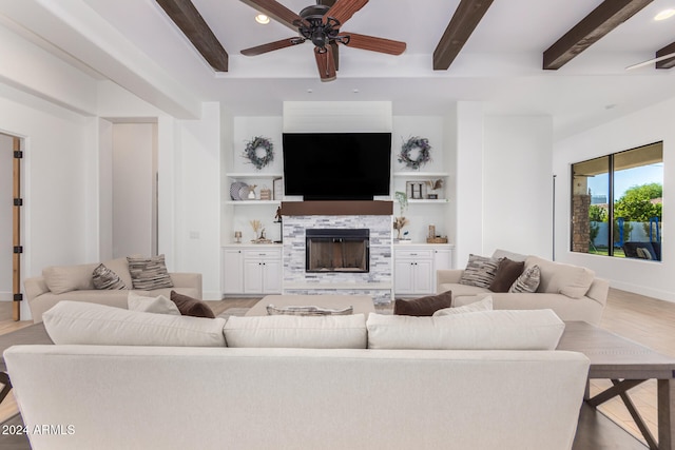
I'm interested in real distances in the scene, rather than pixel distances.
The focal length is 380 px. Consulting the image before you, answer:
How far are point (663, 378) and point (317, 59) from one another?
317 centimetres

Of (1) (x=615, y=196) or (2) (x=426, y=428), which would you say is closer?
(2) (x=426, y=428)

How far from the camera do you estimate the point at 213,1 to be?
11.0 feet

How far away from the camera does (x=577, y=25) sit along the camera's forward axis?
3.70 meters

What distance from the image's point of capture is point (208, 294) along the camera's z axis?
224 inches

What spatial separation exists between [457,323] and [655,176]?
20.8 feet

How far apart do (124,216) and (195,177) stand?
6.94 ft

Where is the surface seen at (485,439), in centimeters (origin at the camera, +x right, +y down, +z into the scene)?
(58, 85, 148)

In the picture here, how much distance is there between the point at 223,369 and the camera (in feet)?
4.77

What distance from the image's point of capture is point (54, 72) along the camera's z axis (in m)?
4.52

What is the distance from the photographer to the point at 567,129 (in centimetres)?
695

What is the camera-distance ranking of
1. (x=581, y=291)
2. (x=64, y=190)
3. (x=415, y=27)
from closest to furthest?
1. (x=581, y=291)
2. (x=415, y=27)
3. (x=64, y=190)

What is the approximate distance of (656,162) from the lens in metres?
5.85

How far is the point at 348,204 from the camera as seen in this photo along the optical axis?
559 cm

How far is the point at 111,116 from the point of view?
17.9 ft

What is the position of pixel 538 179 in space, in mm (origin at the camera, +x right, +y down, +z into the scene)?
(3269, -738, 6109)

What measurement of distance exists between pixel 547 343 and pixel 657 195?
19.9ft

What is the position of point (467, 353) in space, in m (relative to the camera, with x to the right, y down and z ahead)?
(0.51, 0.50, 1.46)

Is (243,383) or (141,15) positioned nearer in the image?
(243,383)

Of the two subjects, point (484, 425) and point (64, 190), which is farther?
point (64, 190)

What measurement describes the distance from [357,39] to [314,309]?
2.30 metres

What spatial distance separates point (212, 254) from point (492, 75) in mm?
4516

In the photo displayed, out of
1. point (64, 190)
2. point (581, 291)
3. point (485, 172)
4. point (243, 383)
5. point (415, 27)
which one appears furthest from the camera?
point (485, 172)
